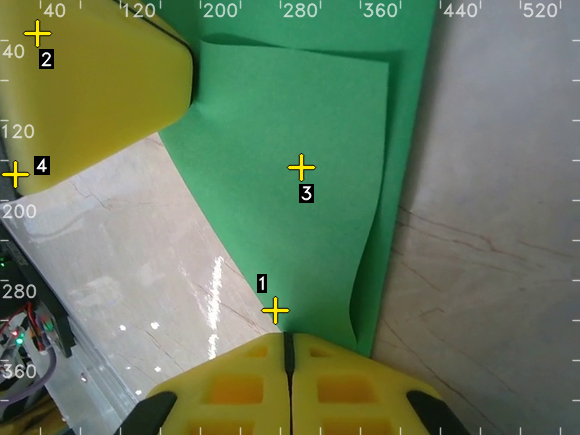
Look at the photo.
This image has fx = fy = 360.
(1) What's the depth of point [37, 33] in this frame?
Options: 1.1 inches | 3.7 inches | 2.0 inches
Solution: 2.0 inches
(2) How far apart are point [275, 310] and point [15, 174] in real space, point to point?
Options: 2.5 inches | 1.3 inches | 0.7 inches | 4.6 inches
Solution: 2.5 inches
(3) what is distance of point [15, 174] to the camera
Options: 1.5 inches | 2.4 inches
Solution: 2.4 inches
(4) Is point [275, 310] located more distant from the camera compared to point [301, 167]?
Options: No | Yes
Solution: Yes
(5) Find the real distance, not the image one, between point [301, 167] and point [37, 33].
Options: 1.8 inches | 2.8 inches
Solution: 1.8 inches
